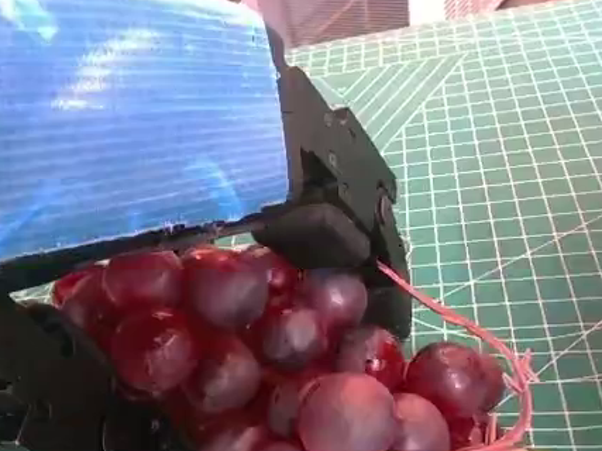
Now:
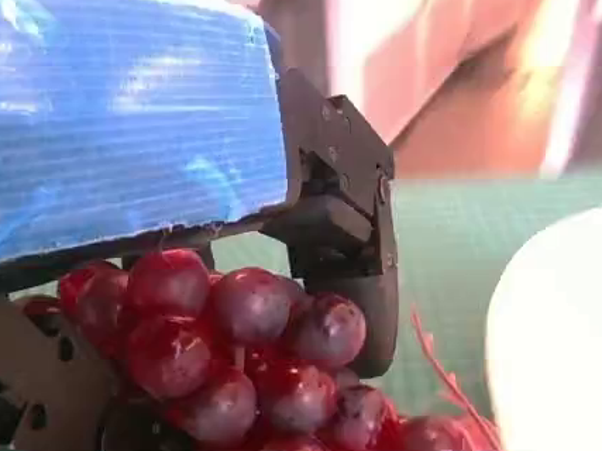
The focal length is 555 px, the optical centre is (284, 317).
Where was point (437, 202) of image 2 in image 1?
[532, 32]
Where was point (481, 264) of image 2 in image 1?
[592, 94]
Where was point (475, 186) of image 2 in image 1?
[583, 9]
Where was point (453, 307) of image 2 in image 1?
[555, 146]
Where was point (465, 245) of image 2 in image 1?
[571, 76]
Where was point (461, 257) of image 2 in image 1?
[565, 89]
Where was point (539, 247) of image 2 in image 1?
out of view
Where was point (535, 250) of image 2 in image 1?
out of view
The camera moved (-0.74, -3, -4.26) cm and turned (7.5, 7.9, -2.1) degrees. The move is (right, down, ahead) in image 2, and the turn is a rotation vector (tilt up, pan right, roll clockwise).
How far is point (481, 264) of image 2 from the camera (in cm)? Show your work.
Same point in image 1: (592, 94)
Lens distortion: small
Without the rotation = (592, 94) rotated by (-7.5, -7.9, 2.1) degrees = (494, 194)
Disparity in y = 194 - 264 = -70 px
Pixels from centre = 194 - 317 = -123 px
Depth = (focal length × move down - pixels from centre × move ahead) / disparity = (555 × (-3) - (-123) × (-4.26)) / (-70) = (-1665 - 523.98) / (-70) = -2188.98 / (-70) = 31.3 cm
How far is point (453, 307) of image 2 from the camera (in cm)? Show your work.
Same point in image 1: (555, 146)
Lens distortion: small
Without the rotation = (555, 146) rotated by (-7.5, -7.9, 2.1) degrees = (464, 238)
Disparity in y = 238 - 307 = -69 px
Pixels from centre = 238 - 317 = -79 px
Depth = (focal length × move down - pixels from centre × move ahead) / disparity = (555 × (-3) - (-79) × (-4.26)) / (-69) = (-1665 - 336.54) / (-69) = -2001.54 / (-69) = 29.0 cm
